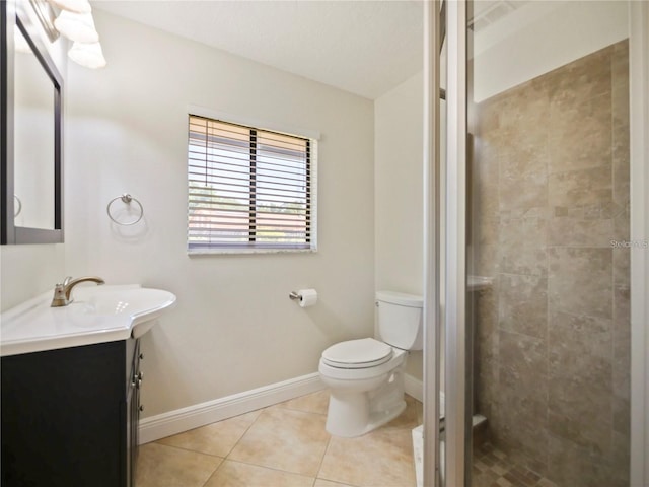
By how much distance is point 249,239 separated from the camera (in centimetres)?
193

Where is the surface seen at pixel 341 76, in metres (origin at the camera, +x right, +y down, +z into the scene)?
(0.12, -1.21, 2.08)

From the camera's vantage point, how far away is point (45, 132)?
1175 millimetres

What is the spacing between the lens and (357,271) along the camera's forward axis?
232cm

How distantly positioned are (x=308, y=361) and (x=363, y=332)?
513 millimetres

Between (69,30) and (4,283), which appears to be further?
(69,30)

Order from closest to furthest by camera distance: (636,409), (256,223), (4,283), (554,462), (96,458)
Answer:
1. (636,409)
2. (554,462)
3. (96,458)
4. (4,283)
5. (256,223)

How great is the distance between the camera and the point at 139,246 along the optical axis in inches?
61.6

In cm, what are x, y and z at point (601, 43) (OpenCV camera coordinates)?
(54, -39, 56)

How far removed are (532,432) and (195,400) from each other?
67.4 inches

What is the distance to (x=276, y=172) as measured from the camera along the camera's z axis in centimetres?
204

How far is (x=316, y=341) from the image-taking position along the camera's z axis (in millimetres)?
2141

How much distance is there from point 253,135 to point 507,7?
5.15 ft

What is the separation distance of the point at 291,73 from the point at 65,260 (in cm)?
177

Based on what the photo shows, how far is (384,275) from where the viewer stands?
7.54ft

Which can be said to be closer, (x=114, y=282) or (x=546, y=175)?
(x=546, y=175)

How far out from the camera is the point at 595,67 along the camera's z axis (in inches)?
22.1

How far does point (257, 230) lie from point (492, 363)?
5.13 feet

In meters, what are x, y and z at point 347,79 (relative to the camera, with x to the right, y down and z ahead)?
(0.17, -1.21, 2.11)

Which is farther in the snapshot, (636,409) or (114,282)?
(114,282)

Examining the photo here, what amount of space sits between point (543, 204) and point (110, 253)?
183 cm

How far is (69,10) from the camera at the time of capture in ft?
3.48

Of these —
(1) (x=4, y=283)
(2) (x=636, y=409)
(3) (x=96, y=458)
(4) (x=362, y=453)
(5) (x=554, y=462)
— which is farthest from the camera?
(4) (x=362, y=453)
